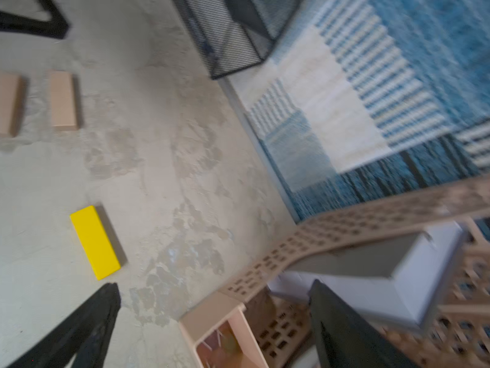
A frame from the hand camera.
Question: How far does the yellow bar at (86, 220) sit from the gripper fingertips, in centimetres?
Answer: Roughly 25.5 centimeters.

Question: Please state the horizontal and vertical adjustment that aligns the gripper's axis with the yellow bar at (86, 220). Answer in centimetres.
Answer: 17.7 centimeters to the left and 8.0 centimeters down.

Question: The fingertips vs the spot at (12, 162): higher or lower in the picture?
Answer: Lower.

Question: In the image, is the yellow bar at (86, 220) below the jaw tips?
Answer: No.

